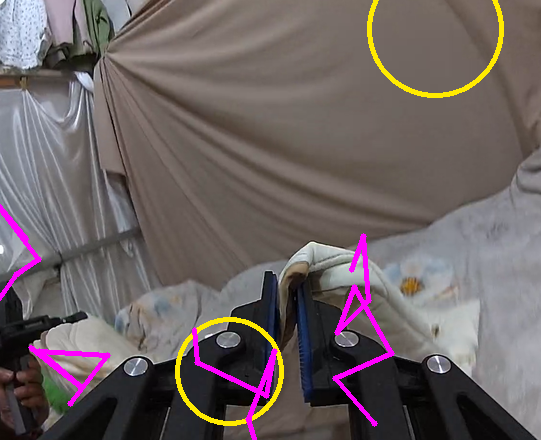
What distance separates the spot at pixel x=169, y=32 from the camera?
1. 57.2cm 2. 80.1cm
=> 2
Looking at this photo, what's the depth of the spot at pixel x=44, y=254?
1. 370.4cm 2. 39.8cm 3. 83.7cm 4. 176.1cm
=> 3
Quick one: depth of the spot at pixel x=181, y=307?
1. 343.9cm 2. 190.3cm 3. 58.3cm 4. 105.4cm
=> 4
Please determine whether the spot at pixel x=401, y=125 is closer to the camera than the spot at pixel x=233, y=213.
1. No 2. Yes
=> 2
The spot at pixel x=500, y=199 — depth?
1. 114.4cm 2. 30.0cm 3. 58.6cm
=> 3
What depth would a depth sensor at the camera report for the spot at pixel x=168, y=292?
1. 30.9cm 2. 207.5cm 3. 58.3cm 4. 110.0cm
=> 4
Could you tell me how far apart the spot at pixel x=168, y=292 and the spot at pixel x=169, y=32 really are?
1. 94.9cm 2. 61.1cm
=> 1
